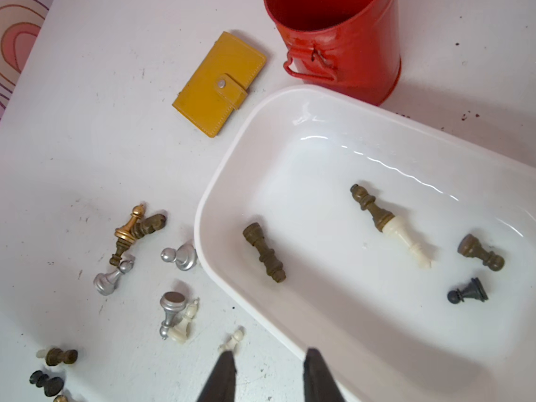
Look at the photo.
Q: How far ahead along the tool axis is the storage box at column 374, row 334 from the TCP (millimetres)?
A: 114 mm more.
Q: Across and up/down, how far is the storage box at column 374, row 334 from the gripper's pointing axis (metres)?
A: The alignment correction needed for the storage box at column 374, row 334 in the gripper frame is 0.081 m to the right and 0.124 m down.
